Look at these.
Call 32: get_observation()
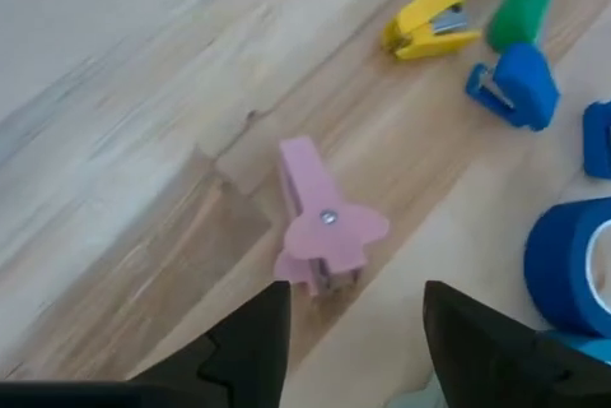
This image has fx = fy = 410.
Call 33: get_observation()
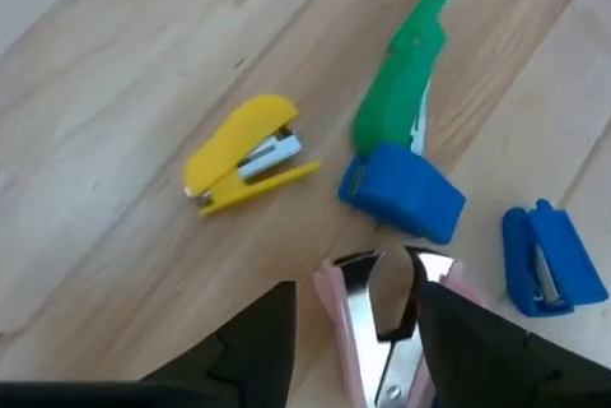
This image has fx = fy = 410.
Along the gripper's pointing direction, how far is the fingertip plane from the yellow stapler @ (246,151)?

0.021 meters

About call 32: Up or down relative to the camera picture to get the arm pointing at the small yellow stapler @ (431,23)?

Up

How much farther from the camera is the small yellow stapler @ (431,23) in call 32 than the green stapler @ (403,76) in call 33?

0.035 meters

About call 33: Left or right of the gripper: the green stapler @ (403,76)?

Right

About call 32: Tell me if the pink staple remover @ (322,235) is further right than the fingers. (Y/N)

N

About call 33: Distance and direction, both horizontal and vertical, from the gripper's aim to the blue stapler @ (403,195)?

0.013 meters to the right, 0.022 meters up

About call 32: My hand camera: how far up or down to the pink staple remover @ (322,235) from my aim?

0.009 meters up

